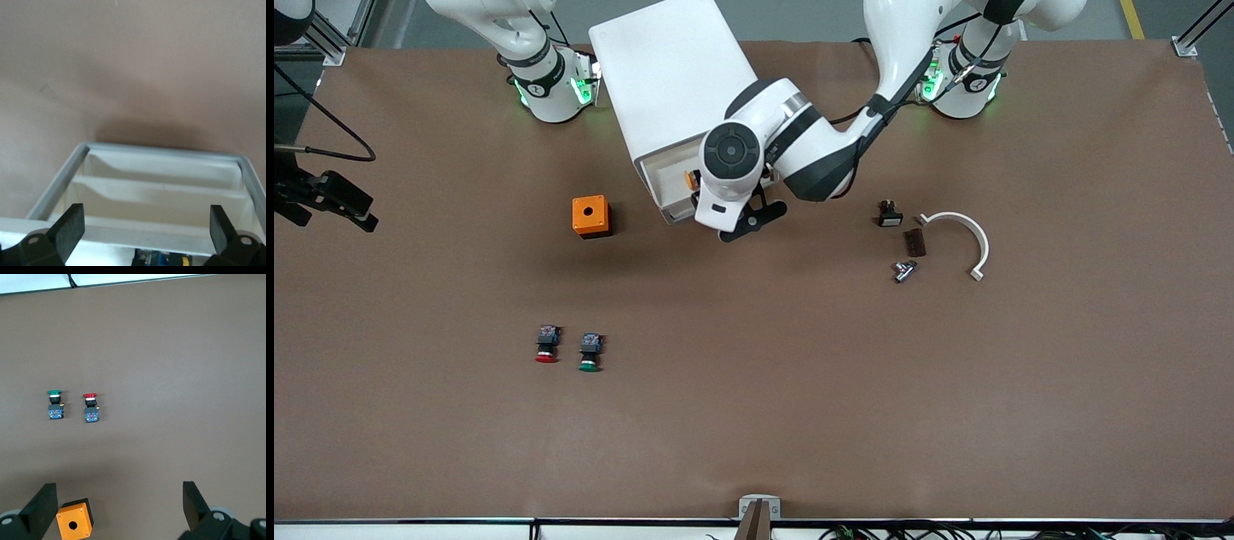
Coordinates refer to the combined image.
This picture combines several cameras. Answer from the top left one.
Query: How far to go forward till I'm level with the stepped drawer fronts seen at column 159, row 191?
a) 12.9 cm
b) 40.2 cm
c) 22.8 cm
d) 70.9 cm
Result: a)
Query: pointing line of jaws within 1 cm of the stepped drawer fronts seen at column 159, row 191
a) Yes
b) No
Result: b)
